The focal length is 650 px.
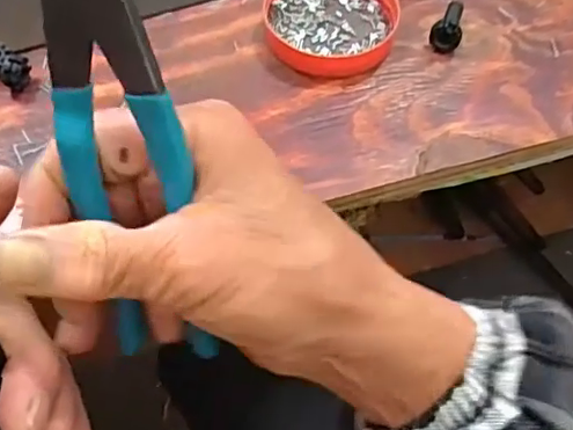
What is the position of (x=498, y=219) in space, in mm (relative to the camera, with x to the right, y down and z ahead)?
(406, 9, 1271)

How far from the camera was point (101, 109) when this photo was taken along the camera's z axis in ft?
0.654

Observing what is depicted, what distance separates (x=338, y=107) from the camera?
37.3 cm

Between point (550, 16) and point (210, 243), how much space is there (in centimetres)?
33.4

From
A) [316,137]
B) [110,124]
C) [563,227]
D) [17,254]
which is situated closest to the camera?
[17,254]

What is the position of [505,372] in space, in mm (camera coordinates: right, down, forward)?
(69, 50, 210)

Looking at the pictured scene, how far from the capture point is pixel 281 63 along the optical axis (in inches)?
15.44

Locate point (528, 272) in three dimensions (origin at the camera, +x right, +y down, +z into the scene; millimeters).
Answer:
(432, 103, 1188)

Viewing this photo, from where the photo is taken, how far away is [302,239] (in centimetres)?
19.3

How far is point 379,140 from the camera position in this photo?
362mm

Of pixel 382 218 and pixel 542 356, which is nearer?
pixel 542 356

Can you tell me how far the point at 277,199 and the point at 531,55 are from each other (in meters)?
0.273

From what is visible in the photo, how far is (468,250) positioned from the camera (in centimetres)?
124.8

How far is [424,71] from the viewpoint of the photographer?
0.392m

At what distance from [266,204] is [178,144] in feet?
0.103

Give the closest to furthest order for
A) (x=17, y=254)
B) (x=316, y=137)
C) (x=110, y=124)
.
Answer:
1. (x=17, y=254)
2. (x=110, y=124)
3. (x=316, y=137)

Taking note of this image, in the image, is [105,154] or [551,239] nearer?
[105,154]

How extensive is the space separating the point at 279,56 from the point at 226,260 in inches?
9.34

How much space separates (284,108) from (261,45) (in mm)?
54

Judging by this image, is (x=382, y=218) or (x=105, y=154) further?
(x=382, y=218)

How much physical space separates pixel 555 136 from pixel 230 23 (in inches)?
8.00

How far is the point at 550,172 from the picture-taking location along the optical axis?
128.2 cm

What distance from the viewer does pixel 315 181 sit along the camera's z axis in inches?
13.60
